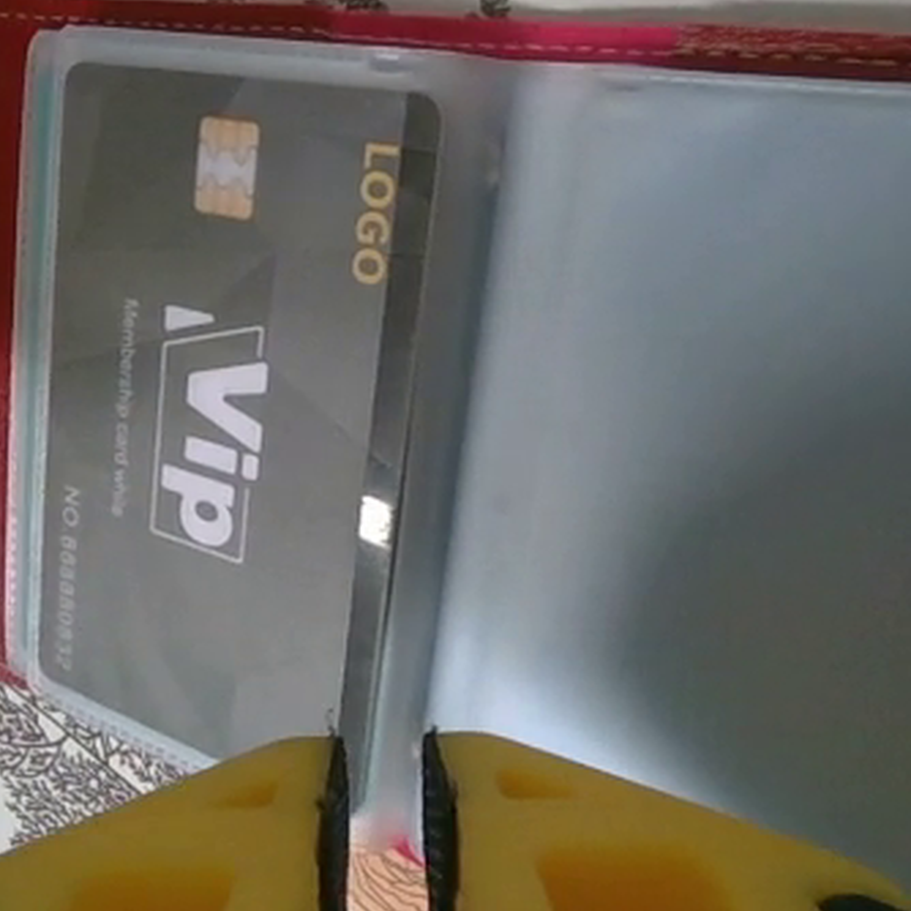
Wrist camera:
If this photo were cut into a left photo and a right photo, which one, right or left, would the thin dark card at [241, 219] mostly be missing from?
right

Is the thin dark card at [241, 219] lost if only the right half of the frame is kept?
yes

